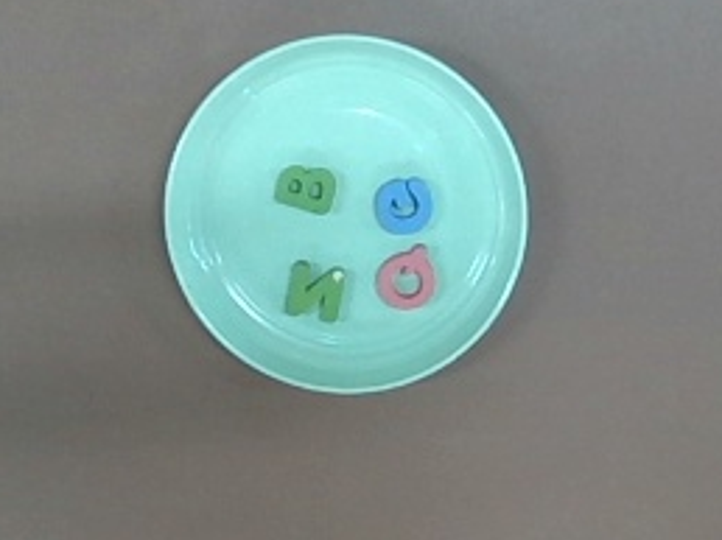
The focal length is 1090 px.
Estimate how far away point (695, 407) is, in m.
0.635
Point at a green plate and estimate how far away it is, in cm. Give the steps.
Position in the image: (348, 219)
Edges: (218, 86), (475, 343)
Span in the image = sqrt((475 - 218)**2 + (343 - 86)**2) = 363 px
Physical span ~ 19.9 cm
Depth = focal length * physical span / span in the image = 1090 * 19.9 / 363 = 59.8 cm
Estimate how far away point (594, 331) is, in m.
0.626
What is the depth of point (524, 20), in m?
0.589
